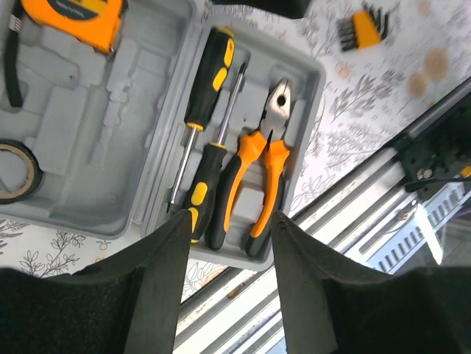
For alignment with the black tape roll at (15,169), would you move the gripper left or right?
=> Left.
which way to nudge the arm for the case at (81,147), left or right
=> Left.
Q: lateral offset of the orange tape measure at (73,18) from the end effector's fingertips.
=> 4.3 in left.
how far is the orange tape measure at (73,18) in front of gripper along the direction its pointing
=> 5.1 in.
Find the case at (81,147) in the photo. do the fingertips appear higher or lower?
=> Lower.
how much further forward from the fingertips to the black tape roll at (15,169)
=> 2.2 in.
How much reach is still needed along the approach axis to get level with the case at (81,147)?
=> 3.1 in.
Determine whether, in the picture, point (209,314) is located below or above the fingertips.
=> Below.
